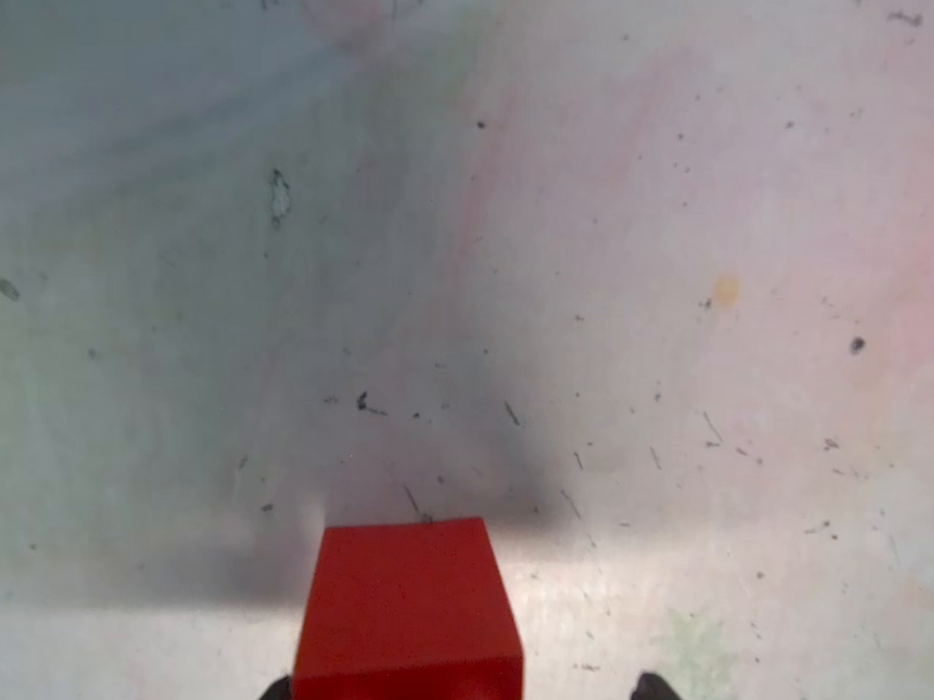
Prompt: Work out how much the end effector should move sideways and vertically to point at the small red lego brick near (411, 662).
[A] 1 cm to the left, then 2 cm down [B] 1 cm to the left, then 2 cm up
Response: B

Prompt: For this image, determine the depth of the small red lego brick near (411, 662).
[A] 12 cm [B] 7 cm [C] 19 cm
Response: B

